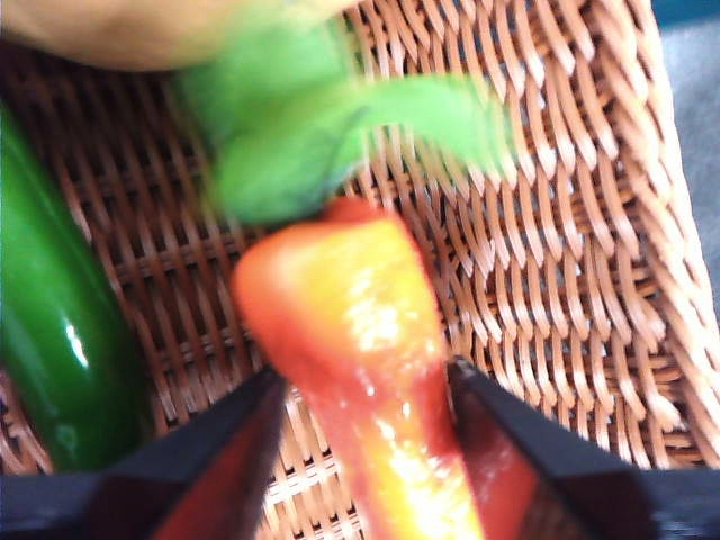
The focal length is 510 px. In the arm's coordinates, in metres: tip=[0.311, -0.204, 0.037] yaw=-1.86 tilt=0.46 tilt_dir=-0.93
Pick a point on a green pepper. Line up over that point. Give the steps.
Green pepper: at (69, 351)
Where the gripper would land: (368, 373)
Gap right in the image ≈ -0.065 m
Gap up in the image ≈ 0.011 m
Image right, in the arm's axes = (cos(yaw), sin(yaw)) = (cos(-1.86), sin(-1.86)) = (-0.285, -0.958)
Image up, in the arm's axes = (-sin(yaw), cos(yaw)) = (0.958, -0.285)
Move = gap right · image right + gap up · image up = -0.065 · (-0.285, -0.958) + 0.011 · (0.958, -0.285) = (0.029, 0.059) m
Target = tip + move = (0.311, -0.204) + (0.029, 0.059) = (0.340, -0.145) m
Distance to move = √(0.029² + 0.059²) = 0.066 m
Lined up before the move (within 0.02 m)? 0.066 ≥ 0.02, so no
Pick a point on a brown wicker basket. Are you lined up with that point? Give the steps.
Brown wicker basket: at (570, 280)
Where the gripper would land: (368, 373)
Gap right in the image ≈ 0.050 m
Gap up in the image ≈ 0.023 m
Image right, in the arm's axes = (cos(yaw), sin(yaw)) = (cos(-1.86), sin(-1.86)) = (-0.285, -0.958)
Image up, in the arm's axes = (-sin(yaw), cos(yaw)) = (0.958, -0.285)
Move = gap right · image right + gap up · image up = 0.050 · (-0.285, -0.958) + 0.023 · (0.958, -0.285) = (0.008, -0.054) m
Target = tip + move = (0.311, -0.204) + (0.008, -0.054) = (0.319, -0.258) m
Distance to move = √(0.008² + (-0.054)²) = 0.055 m
Lined up (within 0.02 m)? 0.055 ≥ 0.02, so no
